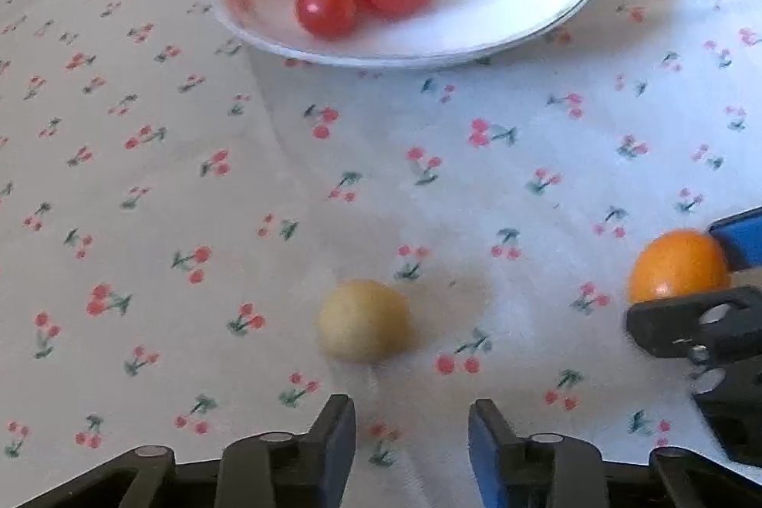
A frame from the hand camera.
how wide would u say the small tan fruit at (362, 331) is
1.2 inches
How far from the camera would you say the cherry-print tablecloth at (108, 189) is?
8.4 inches
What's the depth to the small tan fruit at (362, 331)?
6.7 inches
